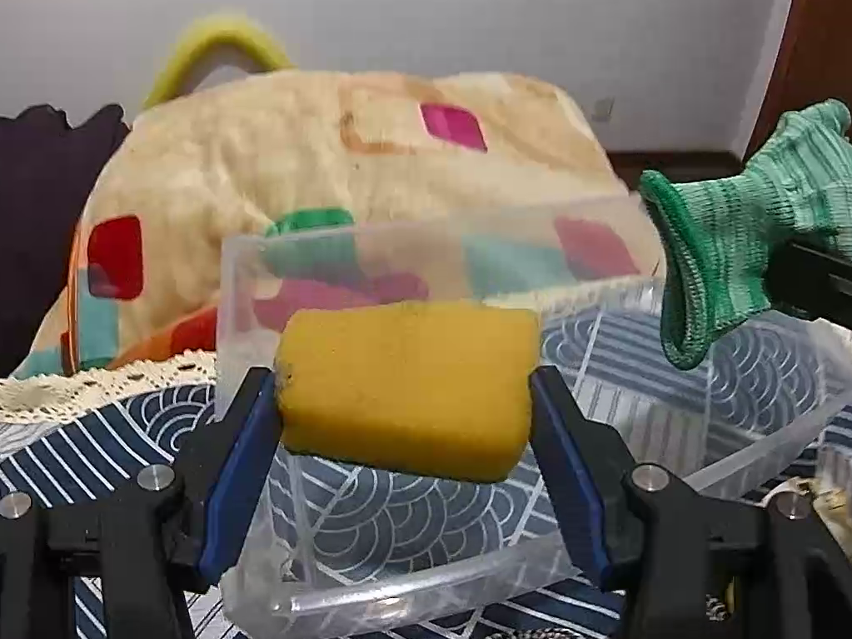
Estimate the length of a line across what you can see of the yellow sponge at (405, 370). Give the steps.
Actual size: about 4.0 cm
Opposite edges: (394, 469), (413, 301)
Size in the image = sqrt((413 - 394)^2 + (469 - 301)^2) = 169 px
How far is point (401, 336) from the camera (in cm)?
11.7
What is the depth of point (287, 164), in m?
0.551
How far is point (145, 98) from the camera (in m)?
1.260
